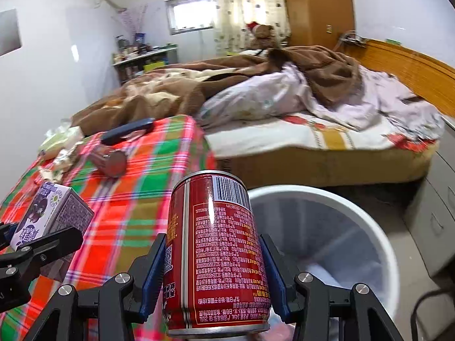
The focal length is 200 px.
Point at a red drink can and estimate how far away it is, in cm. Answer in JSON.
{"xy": [214, 281], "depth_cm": 7.6}
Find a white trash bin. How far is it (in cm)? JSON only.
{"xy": [315, 226], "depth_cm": 26.4}
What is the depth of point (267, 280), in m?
0.088
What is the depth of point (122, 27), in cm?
185.4
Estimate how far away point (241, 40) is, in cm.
200.9
